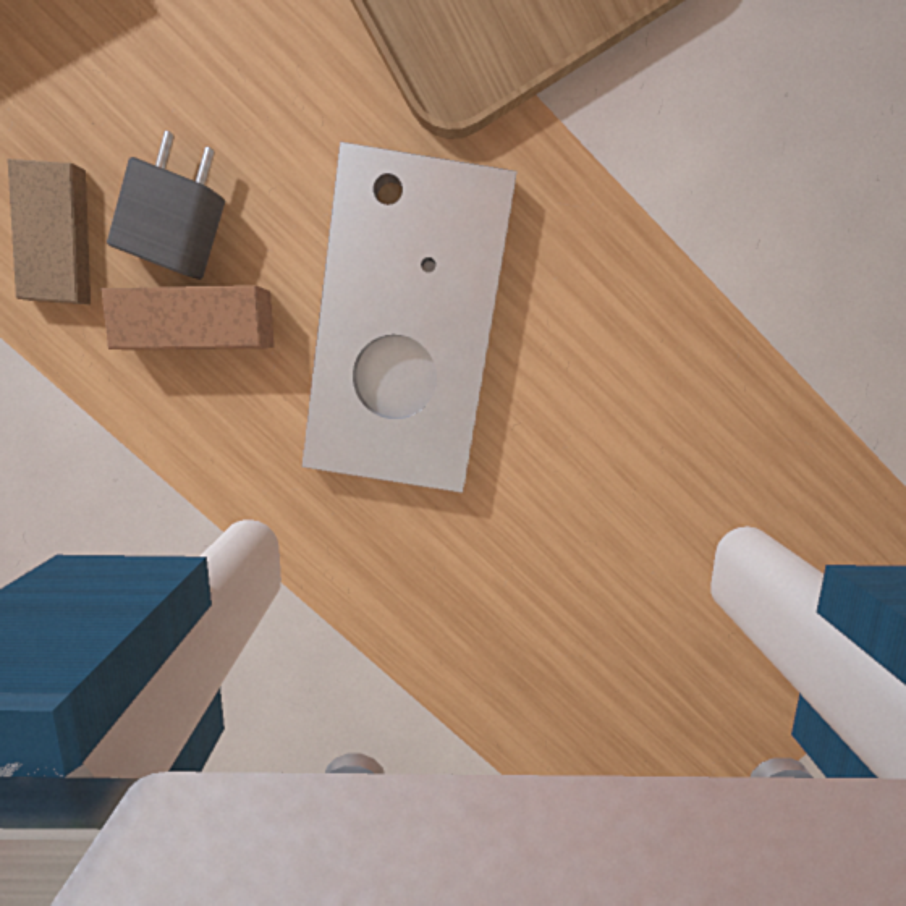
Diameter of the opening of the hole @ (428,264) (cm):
0.7 cm
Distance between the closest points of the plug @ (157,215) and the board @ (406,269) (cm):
5.2 cm
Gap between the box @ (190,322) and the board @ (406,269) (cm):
2.3 cm
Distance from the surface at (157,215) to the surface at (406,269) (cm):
11.1 cm
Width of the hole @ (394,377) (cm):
4.0 cm
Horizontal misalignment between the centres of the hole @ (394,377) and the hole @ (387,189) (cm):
8.4 cm
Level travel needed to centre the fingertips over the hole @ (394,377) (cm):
5.0 cm
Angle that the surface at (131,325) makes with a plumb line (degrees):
90 degrees
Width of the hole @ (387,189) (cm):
1.3 cm
